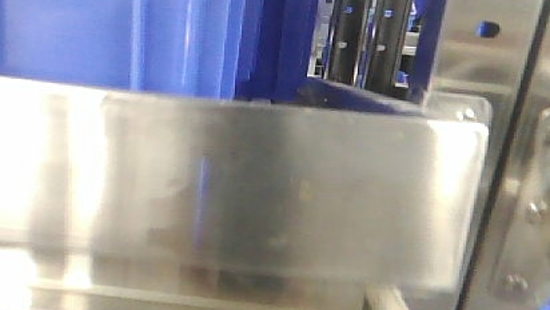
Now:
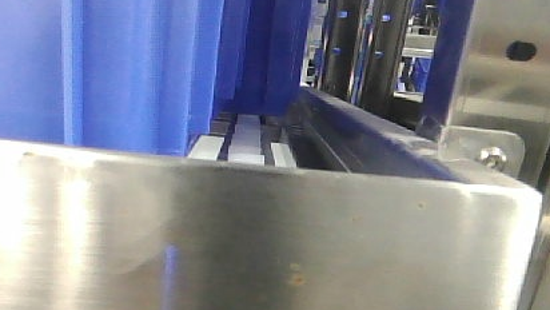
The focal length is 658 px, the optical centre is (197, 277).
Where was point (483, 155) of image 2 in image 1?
[459, 116]
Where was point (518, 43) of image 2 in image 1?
[486, 22]
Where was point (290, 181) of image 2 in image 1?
[301, 118]
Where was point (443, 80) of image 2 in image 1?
[427, 55]
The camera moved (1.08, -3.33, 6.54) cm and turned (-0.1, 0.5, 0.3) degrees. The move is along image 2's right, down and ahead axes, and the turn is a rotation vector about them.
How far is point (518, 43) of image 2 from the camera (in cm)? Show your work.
In image 1: (486, 22)
Lens distortion: small
Corrected for the turn = (486, 22) rotated by (0.1, -0.5, -0.3) degrees = (478, 20)
Parallax in x = 478 - 518 = -40 px
Pixels from centre = 478 - 197 = 281 px
Depth = (focal length × move right - pixels from centre × move ahead) / parallax = (658 × 1.08 - 281 × 6.54) / (-40) = (710.64 - 1837.74) / (-40) = -1127.1 / (-40) = 28.2 cm
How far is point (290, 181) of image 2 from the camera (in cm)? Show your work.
In image 1: (301, 118)
Lens distortion: small
Corrected for the turn = (301, 118) rotated by (0.1, -0.5, -0.3) degrees = (294, 116)
Parallax in y = 116 - 181 = -65 px
Pixels from centre = 116 - 277 = -161 px
Depth = (focal length × move down - pixels from centre × move ahead) / parallax = (658 × (-3.33) - (-161) × 6.54) / (-65) = (-2191.14 - (-1052.94)) / (-65) = -1138.2 / (-65) = 17.5 cm
